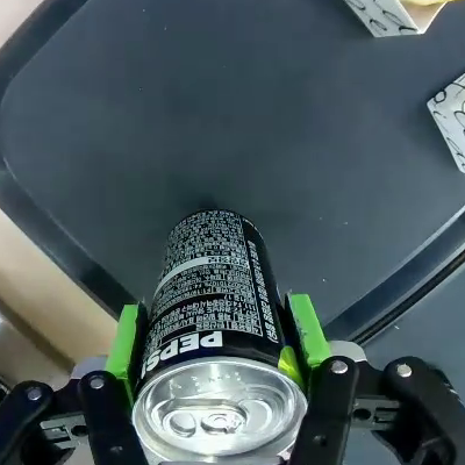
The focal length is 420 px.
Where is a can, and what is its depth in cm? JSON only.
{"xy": [217, 387], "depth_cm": 10.2}
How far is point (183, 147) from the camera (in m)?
0.219
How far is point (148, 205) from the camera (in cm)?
23.0
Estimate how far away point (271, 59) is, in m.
0.204
